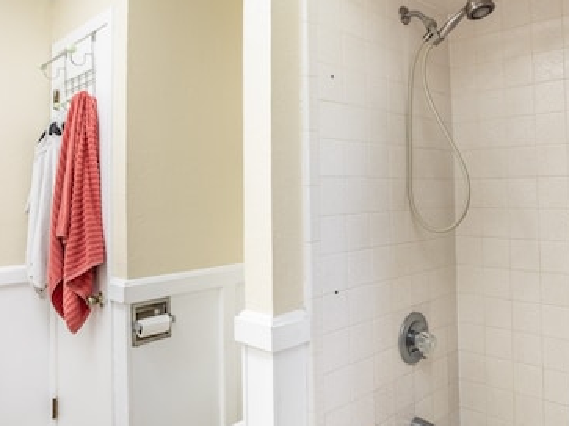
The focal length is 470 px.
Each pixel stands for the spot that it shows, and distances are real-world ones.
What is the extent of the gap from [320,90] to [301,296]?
1.81 feet

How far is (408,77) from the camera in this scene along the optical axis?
4.91ft

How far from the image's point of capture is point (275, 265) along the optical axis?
1154mm

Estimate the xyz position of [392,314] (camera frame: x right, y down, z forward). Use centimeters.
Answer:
(34, 32, 141)

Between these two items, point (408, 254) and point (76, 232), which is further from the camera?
point (76, 232)

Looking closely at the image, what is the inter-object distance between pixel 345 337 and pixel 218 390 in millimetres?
1079

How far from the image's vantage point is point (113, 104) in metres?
1.98

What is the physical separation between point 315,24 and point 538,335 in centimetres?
121

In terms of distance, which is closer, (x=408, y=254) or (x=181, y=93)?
(x=408, y=254)

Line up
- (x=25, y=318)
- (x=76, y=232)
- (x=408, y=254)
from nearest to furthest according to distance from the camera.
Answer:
(x=408, y=254) → (x=76, y=232) → (x=25, y=318)

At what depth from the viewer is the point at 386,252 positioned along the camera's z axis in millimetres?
1395

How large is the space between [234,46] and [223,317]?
1243mm

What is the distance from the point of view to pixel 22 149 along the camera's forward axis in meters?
2.48

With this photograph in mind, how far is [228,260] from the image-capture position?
219 centimetres

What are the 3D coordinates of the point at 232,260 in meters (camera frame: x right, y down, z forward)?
(-0.23, 0.22, 2.21)

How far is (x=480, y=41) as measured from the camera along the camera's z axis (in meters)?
1.60

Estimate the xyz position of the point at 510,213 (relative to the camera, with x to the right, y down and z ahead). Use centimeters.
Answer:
(79, 0, 153)

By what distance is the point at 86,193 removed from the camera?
2014 millimetres

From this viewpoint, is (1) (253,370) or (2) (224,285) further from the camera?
(2) (224,285)

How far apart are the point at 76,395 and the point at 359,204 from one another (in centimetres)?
175

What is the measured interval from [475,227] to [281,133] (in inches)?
34.2

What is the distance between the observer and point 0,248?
7.97 ft

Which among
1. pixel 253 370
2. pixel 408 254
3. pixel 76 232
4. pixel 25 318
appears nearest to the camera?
pixel 253 370
